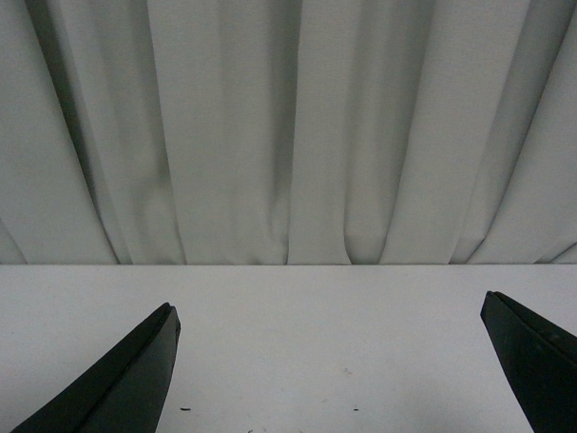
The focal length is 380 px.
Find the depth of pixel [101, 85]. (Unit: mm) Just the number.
381

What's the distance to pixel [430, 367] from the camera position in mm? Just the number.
385

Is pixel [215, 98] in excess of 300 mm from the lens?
Yes

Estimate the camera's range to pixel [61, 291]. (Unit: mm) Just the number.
489

